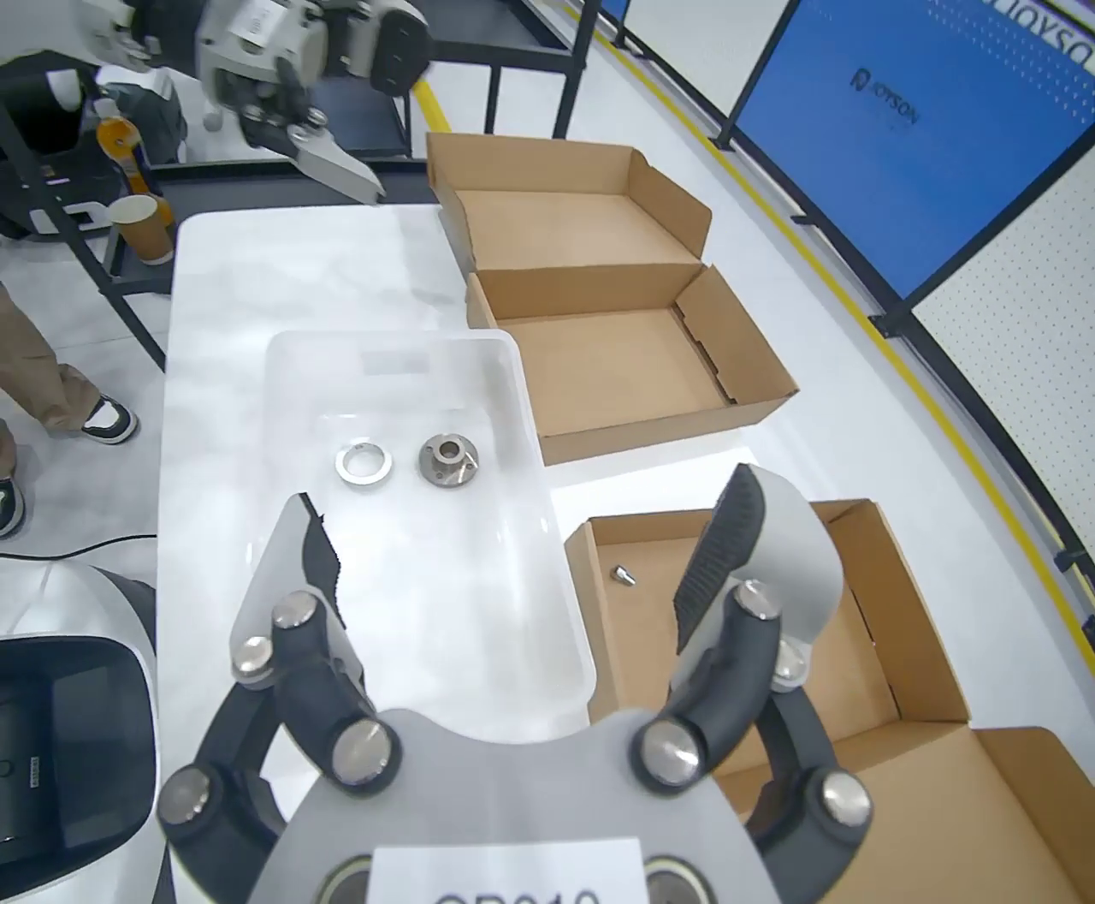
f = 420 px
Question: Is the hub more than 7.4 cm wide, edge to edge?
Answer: No

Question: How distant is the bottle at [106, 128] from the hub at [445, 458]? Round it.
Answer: 78 cm

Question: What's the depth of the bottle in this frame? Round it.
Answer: 58 cm

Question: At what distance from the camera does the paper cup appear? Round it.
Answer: 63 cm

